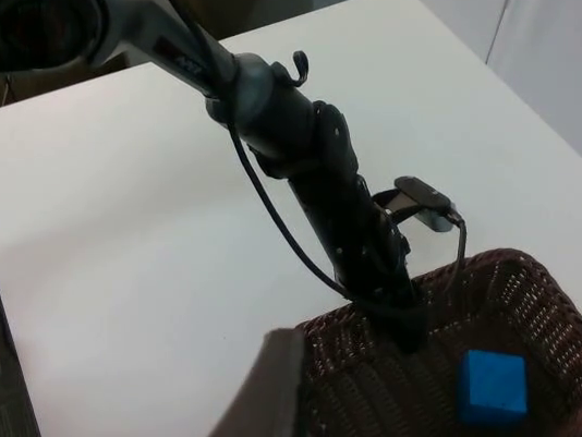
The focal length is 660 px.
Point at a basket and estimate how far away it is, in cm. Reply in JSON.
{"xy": [557, 295], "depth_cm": 65.6}
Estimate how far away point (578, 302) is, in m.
0.731
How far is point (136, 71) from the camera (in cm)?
93.2
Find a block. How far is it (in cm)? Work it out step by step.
Pixel: (492, 386)
Endpoints: (458, 386), (526, 392)
Size in pixels = sqrt((526 - 458)**2 + (392 - 386)**2) = 68 px
Actual size ~ 6.0 cm
Depth = focal length * actual size / size in pixels = 660 * 6.0 / 68 = 58.2 cm
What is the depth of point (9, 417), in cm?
135.2
